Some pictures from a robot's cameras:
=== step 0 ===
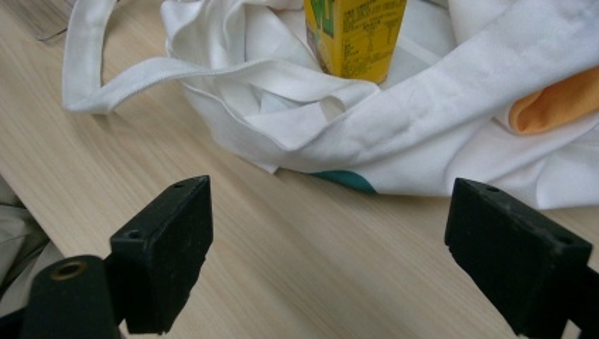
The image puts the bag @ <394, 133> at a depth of 16.8 cm.
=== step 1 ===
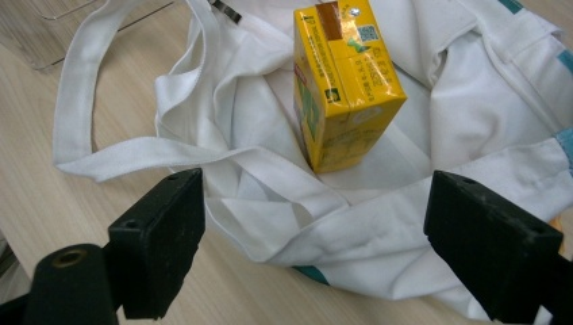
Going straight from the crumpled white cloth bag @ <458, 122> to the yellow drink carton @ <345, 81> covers 12.5 cm.
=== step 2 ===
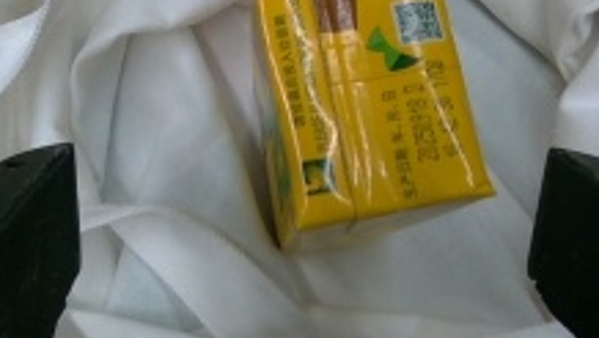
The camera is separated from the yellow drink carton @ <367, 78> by 12.1 cm.
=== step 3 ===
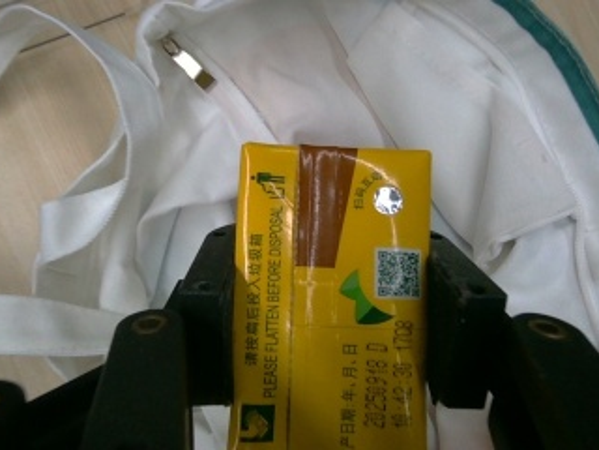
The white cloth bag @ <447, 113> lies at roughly 21.6 cm from the camera.
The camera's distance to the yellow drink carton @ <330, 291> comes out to 7.2 cm.
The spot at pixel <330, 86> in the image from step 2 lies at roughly 12.1 cm from the camera.
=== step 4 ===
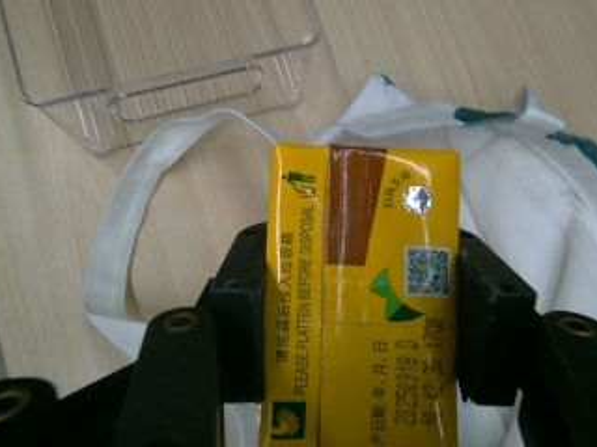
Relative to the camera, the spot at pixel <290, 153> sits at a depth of 7.5 cm.
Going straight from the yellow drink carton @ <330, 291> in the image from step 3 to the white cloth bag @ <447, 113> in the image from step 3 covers 17.6 cm.
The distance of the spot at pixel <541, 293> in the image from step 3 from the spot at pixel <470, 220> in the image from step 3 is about 4.8 cm.
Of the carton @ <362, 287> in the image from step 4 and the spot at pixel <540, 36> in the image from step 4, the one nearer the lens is the carton @ <362, 287> in the image from step 4.
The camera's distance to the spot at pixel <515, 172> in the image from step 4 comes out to 25.6 cm.
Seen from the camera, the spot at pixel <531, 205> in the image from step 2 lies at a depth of 23.7 cm.
